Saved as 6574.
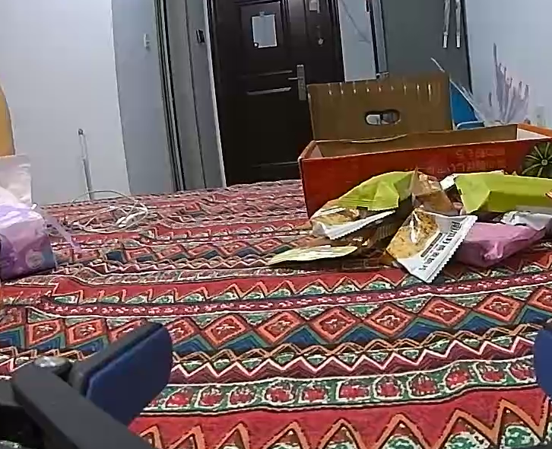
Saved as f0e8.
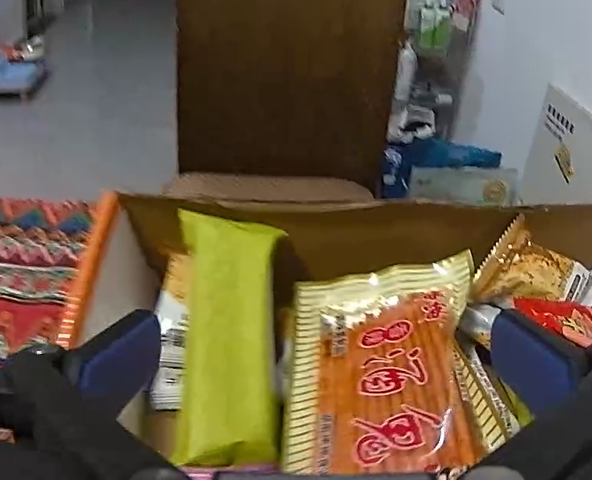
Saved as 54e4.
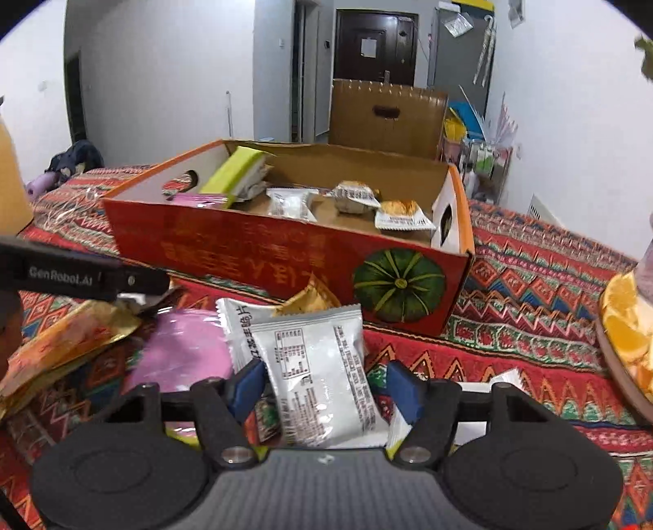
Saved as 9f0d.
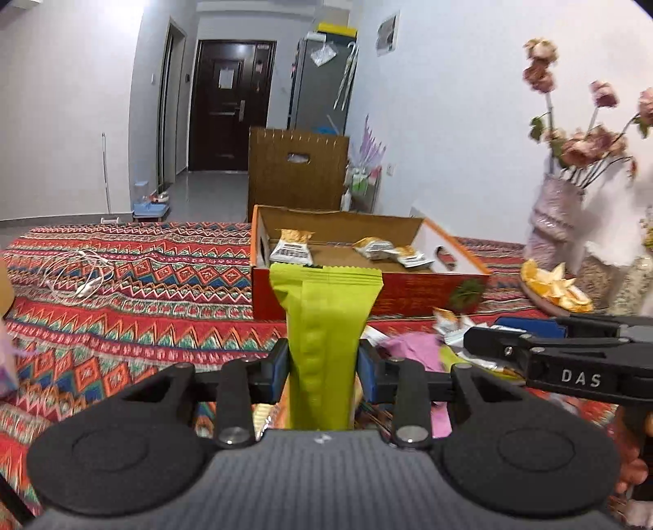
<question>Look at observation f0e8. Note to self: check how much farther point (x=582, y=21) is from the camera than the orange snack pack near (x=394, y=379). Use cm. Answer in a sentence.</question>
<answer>Point (x=582, y=21) is farther by 87.7 cm.</answer>
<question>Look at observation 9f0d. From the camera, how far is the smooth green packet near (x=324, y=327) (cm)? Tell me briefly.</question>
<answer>12.8 cm.</answer>
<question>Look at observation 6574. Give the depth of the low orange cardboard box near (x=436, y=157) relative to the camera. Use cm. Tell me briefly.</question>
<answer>Somewhere near 62.7 cm.</answer>
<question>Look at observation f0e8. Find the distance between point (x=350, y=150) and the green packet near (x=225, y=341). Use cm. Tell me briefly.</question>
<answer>Roughly 77.8 cm.</answer>
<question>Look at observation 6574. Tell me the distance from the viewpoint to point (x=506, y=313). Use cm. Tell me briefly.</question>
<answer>32.8 cm from the camera.</answer>
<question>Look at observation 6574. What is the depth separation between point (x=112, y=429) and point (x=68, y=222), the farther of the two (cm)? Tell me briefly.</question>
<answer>Around 74.3 cm deeper.</answer>
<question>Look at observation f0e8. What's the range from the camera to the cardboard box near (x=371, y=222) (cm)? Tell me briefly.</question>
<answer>Roughly 31.4 cm from the viewpoint.</answer>
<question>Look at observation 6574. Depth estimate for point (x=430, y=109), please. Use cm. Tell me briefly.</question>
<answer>Looks like 147.3 cm.</answer>
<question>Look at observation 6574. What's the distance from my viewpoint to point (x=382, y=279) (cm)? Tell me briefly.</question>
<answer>Depth: 42.1 cm.</answer>
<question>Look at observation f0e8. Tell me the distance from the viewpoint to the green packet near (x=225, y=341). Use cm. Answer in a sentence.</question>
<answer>That's 24.9 cm.</answer>
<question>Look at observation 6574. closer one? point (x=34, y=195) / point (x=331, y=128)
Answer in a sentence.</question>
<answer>Point (x=331, y=128) is the nearer one.</answer>
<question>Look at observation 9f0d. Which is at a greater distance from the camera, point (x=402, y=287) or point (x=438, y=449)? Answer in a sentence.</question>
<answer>It would be point (x=402, y=287).</answer>
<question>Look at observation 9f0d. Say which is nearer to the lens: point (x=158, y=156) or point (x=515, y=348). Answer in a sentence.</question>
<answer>It looks like point (x=515, y=348) is nearer.</answer>
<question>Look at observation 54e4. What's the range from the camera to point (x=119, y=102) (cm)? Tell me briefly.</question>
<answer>About 238.2 cm from the camera.</answer>
